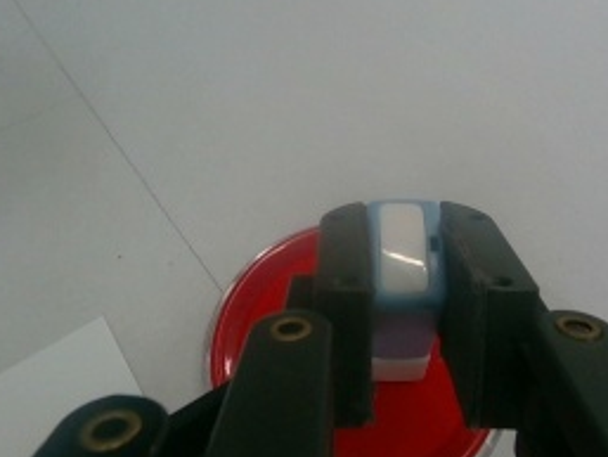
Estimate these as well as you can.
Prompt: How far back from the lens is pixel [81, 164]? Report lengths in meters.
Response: 0.194m

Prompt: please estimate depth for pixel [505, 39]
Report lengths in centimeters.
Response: 22.1cm

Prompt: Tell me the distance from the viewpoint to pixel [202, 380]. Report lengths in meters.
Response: 0.146m

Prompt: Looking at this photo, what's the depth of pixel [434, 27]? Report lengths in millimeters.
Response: 228mm

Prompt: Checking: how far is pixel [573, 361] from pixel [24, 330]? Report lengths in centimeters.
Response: 15.1cm

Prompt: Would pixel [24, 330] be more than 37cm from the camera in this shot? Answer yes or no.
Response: No

